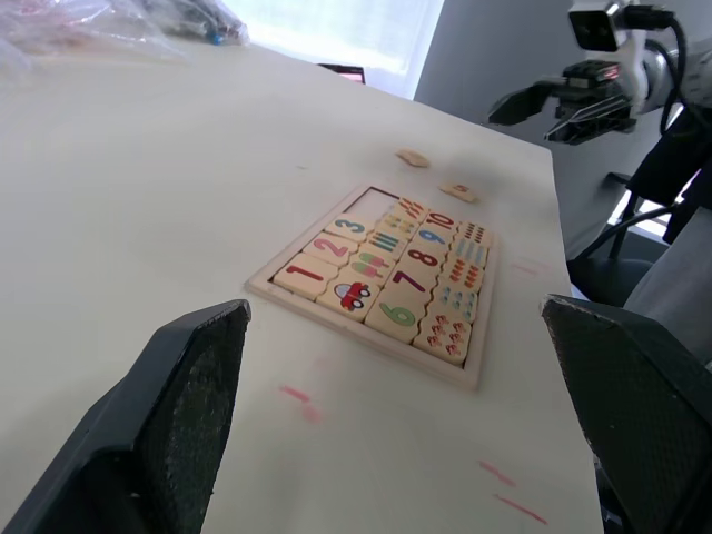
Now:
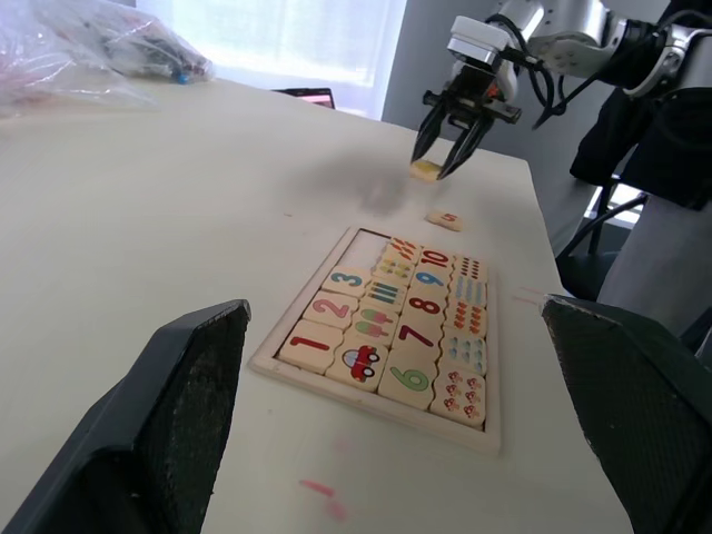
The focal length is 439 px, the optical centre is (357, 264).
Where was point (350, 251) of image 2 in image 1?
[358, 204]
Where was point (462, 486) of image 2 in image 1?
[433, 410]
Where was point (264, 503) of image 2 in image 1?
[241, 395]
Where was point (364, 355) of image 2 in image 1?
[356, 289]
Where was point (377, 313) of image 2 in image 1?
[375, 257]
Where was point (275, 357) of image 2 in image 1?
[270, 281]
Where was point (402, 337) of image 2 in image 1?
[395, 280]
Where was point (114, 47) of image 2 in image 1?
[152, 1]
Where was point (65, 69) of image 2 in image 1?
[103, 13]
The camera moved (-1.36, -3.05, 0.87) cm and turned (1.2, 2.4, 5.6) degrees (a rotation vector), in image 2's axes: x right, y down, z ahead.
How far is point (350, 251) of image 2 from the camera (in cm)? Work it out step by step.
Same point in image 1: (358, 204)
Lens distortion: small
Corrected for the turn = (358, 204) rotated by (-1.2, -2.4, -5.6) degrees = (334, 214)
Shift in y = 214 - 251 = -37 px
Pixels from centre = 214 - 264 = -50 px
Depth = (focal length * move down - pixels from centre * move ahead) / shift = (439 * (-3.05) - (-50) * 0.87) / (-37) = (-1338.95 - (-43.5)) / (-37) = -1295.45 / (-37) = 35.0 cm
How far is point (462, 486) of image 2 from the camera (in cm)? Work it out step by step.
Same point in image 1: (433, 410)
Lens distortion: small
Corrected for the turn = (433, 410) rotated by (-1.2, -2.4, -5.6) degrees = (429, 412)
Shift in y = 412 - 486 = -74 px
Pixels from centre = 412 - 264 = 148 px
Depth = (focal length * move down - pixels from centre * move ahead) / shift = (439 * (-3.05) - 148 * 0.87) / (-74) = (-1338.95 - 128.76) / (-74) = -1467.71 / (-74) = 19.8 cm
